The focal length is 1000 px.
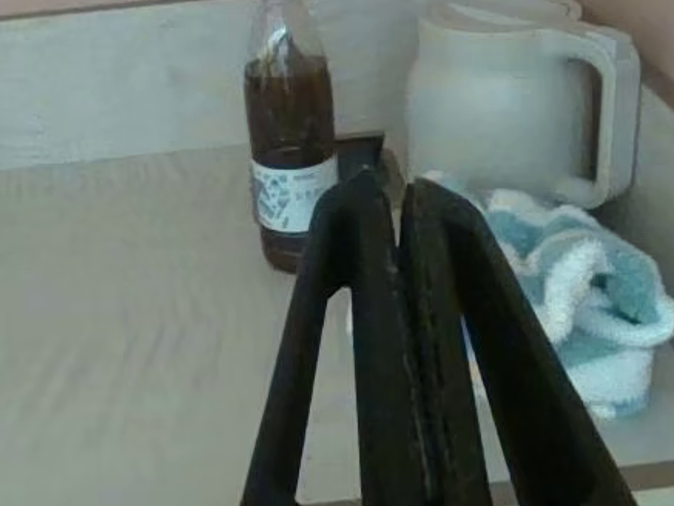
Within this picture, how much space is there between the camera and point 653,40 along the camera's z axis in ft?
2.215

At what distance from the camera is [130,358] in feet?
2.297

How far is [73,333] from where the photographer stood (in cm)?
72.8

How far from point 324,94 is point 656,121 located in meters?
0.229

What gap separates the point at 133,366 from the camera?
0.689 metres

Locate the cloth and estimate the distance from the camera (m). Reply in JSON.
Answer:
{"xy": [585, 289], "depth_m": 0.549}

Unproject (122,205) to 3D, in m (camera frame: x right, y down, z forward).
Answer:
(-0.196, -0.042, 0.906)

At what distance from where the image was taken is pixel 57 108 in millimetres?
968

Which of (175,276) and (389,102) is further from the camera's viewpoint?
(389,102)

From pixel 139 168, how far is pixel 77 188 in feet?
0.207

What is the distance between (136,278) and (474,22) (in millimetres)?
330

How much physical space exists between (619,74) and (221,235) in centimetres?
36.2

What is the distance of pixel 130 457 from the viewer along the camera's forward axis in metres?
0.608

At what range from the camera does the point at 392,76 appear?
3.204ft

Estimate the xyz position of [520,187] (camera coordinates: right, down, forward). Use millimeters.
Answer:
(131, -46, 716)

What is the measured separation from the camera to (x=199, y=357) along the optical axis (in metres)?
0.695
